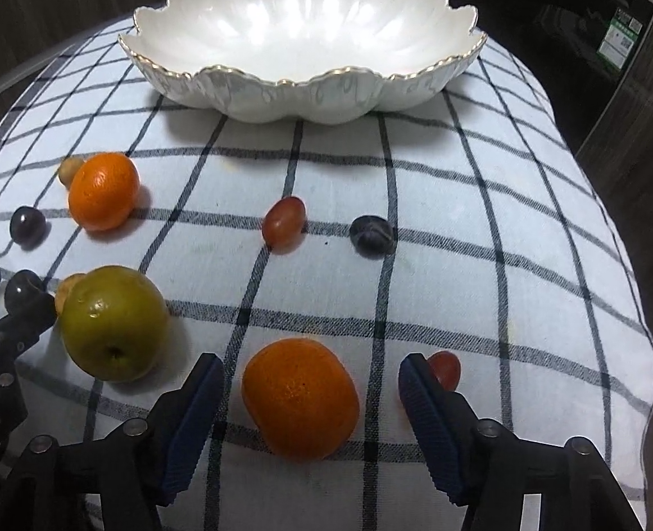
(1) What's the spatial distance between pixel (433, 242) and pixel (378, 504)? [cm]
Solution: ~13.1 centimetres.
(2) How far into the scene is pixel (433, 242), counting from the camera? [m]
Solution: ~0.180 metres.
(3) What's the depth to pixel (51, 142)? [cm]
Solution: ~21.4 centimetres.
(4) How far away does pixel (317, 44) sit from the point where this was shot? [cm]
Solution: ~28.1 centimetres.
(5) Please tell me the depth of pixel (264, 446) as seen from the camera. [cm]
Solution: ~12.6 centimetres.
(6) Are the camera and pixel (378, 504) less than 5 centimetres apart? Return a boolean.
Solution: False
